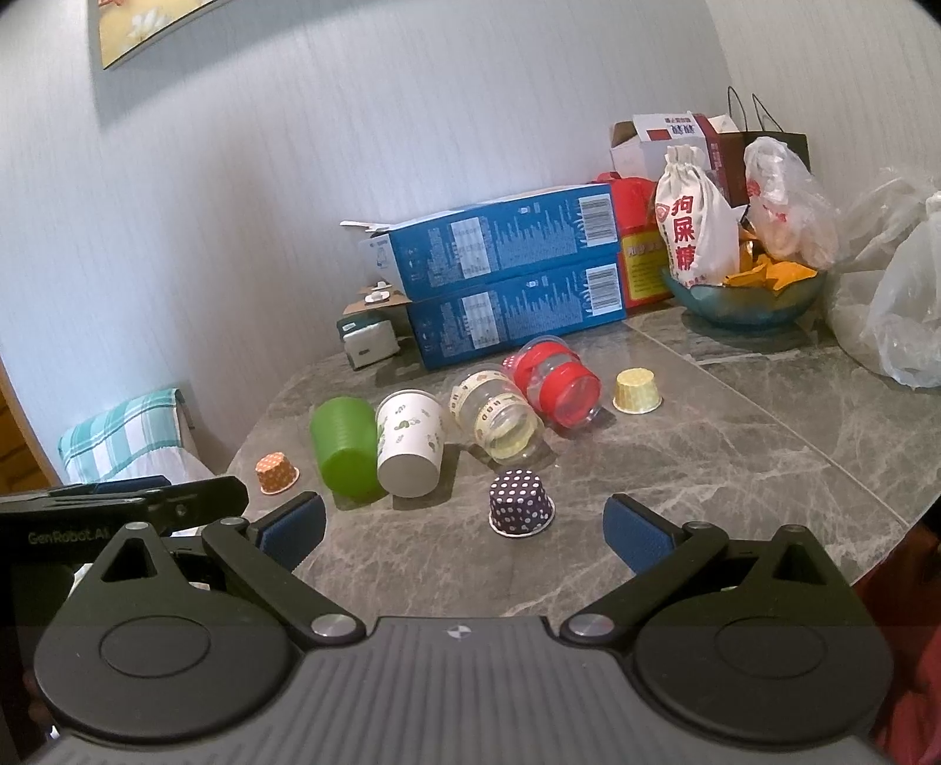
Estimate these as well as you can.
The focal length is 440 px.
(1) right or left: where does the green plastic cup @ column 346, row 448 have to go to get to the purple dotted cupcake liner @ column 520, row 504?
Solution: Right.
(2) In this gripper camera view, is the purple dotted cupcake liner @ column 520, row 504 too wide to fit between fingers that open to 7 cm? Answer yes or no.
Solution: No.
(3) Looking at this image, is the white paper cup @ column 411, row 448 too wide for a gripper whose fingers open to 10 cm? Answer yes or no.
Solution: No.
